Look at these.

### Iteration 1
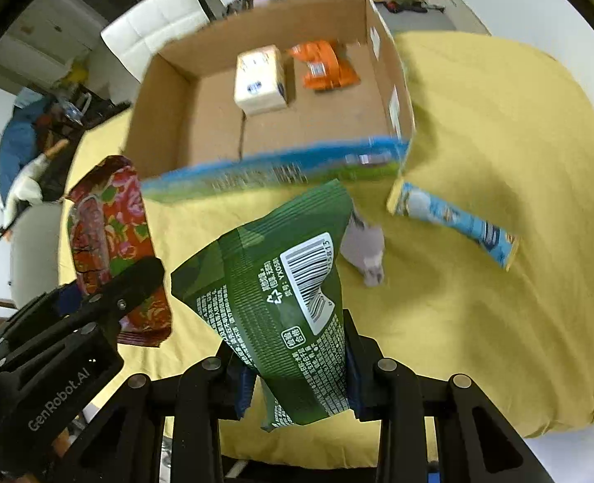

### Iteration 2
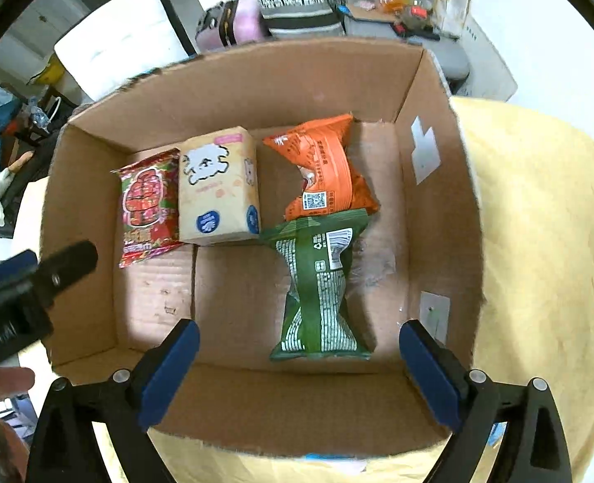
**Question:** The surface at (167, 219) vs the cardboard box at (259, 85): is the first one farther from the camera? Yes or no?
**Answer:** Yes

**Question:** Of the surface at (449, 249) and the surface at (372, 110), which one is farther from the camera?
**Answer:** The farther one is the surface at (372, 110).

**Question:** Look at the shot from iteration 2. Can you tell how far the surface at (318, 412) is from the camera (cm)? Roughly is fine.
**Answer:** Close to 15 cm.

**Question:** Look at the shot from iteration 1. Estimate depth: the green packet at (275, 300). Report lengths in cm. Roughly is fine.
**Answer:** The depth is 8 cm.

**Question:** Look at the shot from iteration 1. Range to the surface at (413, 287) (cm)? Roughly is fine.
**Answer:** It's roughly 32 cm from the lens.

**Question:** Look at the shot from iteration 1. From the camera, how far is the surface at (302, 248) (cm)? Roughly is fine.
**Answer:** Its depth is about 8 cm.

